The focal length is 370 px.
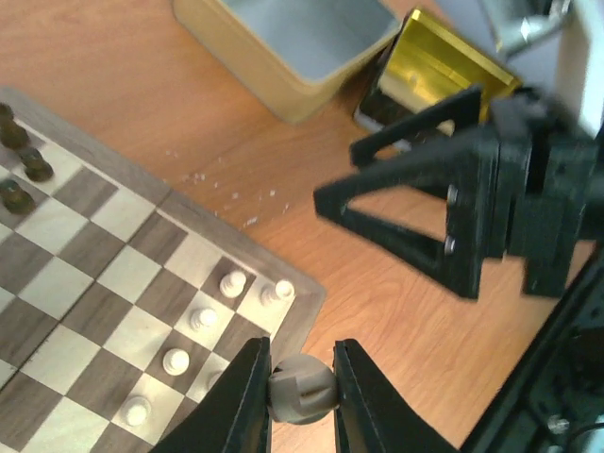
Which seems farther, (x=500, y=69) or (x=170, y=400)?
(x=500, y=69)

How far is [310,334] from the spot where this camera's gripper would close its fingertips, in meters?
0.210

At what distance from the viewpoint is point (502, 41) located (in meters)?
0.131

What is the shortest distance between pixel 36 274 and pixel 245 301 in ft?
0.435

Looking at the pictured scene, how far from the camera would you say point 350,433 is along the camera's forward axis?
0.063 meters

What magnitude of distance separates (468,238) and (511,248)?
0.64 inches

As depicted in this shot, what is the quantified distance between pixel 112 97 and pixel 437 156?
294 millimetres

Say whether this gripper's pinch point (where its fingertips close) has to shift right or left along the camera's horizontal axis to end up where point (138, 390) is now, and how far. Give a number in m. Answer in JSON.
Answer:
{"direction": "left", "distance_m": 0.099}

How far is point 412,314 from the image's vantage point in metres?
0.339

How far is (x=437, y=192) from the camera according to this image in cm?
21.8

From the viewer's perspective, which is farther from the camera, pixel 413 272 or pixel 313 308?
pixel 413 272

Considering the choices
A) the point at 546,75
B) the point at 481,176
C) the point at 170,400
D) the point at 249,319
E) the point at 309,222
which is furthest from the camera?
the point at 546,75

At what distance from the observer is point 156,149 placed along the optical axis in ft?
1.024

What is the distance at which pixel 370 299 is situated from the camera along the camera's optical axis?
1.080 feet

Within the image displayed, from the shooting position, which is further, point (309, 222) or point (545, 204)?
point (309, 222)

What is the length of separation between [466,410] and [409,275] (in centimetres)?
12.6

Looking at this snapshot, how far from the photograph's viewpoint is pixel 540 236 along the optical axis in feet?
0.417

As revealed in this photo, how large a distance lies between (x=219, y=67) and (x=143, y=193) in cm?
17.3

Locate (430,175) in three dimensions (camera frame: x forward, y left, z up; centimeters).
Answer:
(13.4, -4.8, 1.9)

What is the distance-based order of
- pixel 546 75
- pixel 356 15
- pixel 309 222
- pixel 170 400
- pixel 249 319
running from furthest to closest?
pixel 546 75 > pixel 356 15 > pixel 309 222 > pixel 249 319 > pixel 170 400

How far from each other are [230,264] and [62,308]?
10.8 centimetres

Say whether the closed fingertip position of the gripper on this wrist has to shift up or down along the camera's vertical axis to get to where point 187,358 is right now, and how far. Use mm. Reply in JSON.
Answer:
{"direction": "down", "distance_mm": 48}

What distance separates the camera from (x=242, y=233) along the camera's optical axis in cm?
28.4

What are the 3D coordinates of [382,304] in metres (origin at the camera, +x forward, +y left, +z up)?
(0.332, -0.075, -0.069)

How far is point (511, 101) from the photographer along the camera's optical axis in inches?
6.15

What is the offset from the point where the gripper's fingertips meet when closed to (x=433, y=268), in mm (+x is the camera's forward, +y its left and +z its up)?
(55, -53, 18)

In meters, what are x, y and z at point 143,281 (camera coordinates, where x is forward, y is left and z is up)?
(0.246, 0.104, -0.036)
